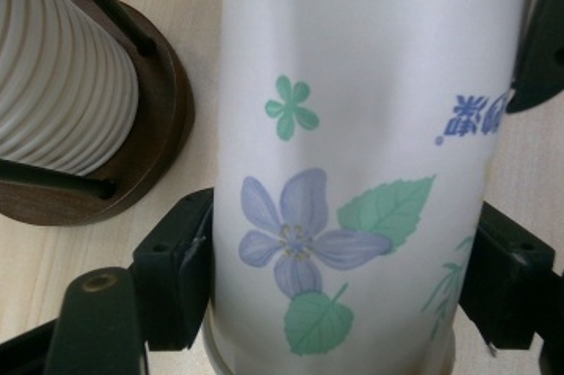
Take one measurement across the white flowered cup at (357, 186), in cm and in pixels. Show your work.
Actual size ~ 4.4 cm
Edge pixels: (218, 179), (481, 194)
Size in pixels = sqrt((481 - 218)**2 + (194 - 179)**2) = 263 px
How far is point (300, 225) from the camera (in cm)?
5.0
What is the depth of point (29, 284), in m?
0.15
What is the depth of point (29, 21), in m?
0.09
